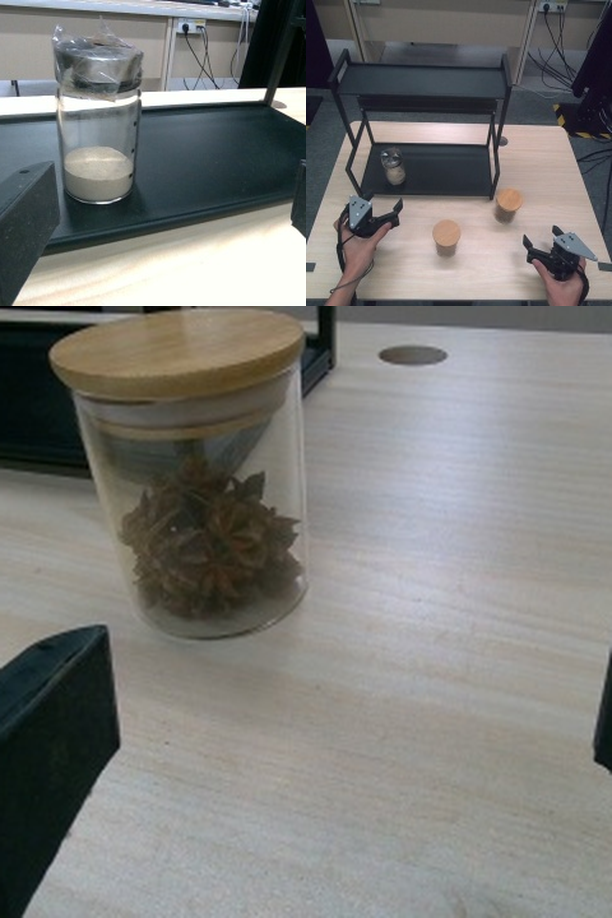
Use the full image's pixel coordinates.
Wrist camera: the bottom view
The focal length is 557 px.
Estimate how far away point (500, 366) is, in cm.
37.7
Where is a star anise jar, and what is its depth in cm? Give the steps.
Pixel: (197, 480)
Opposite edges: (95, 474), (301, 471)
Size in pixels = √((301 − 95)² + (474 − 471)²) = 206 px
Real size ≈ 5.9 cm
Depth = focal length × real size / size in pixels = 557 × 5.9 / 206 = 16.0 cm
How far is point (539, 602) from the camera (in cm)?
19.1
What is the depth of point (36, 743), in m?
0.066
